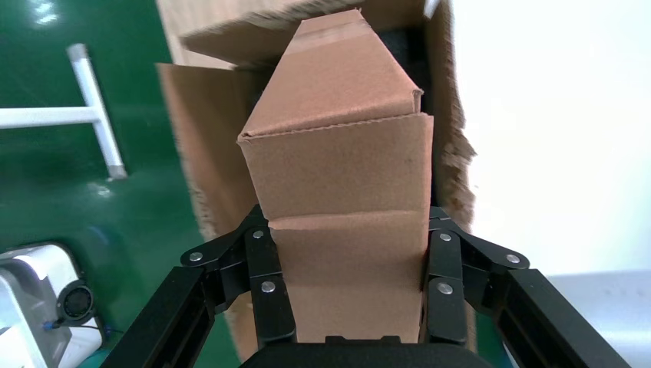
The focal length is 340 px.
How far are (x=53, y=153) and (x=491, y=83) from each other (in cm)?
81.9

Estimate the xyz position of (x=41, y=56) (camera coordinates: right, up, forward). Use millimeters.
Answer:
(-511, 237, 595)

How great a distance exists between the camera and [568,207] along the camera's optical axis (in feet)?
1.693

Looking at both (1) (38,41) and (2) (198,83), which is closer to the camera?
(2) (198,83)

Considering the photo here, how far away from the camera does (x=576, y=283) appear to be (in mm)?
559

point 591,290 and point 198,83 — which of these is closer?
point 198,83

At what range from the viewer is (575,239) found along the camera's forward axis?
532 mm

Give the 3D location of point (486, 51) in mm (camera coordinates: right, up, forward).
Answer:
(223, 191, 463)

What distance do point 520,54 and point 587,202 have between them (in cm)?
25.2

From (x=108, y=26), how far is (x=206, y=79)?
28.8 centimetres

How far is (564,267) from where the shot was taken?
0.553 metres

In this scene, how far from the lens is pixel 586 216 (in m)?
0.516

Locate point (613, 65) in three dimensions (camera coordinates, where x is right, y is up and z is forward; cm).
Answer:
(38.3, 16.4, 44.1)

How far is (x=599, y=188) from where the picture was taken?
498 mm

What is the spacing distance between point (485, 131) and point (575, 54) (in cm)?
14.5

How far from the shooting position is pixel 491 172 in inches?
20.45

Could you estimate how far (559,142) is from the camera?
48.6 cm

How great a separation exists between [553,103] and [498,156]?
0.101m

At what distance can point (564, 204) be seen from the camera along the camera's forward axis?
1.692 ft

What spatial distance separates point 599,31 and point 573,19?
0.120ft
